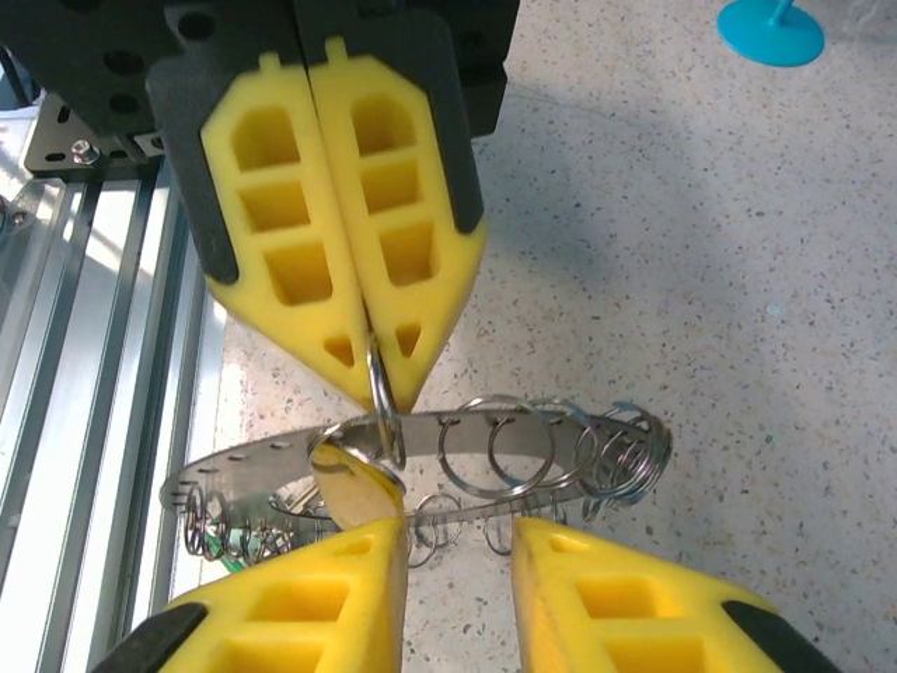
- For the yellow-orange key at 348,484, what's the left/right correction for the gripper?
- 2.3 centimeters left
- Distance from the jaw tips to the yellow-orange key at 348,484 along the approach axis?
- 2.0 centimeters
